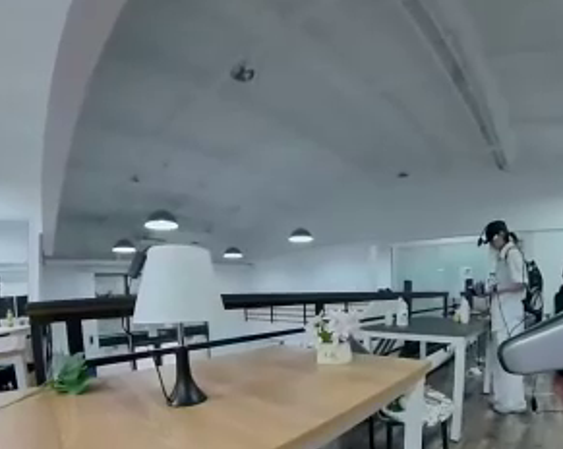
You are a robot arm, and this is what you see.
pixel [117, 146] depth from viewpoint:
16.9 ft
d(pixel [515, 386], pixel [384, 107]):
13.4 ft
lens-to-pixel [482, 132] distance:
13.2 ft
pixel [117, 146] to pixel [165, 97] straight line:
4.8 ft
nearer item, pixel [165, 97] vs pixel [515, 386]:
pixel [515, 386]
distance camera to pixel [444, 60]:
9.7 ft
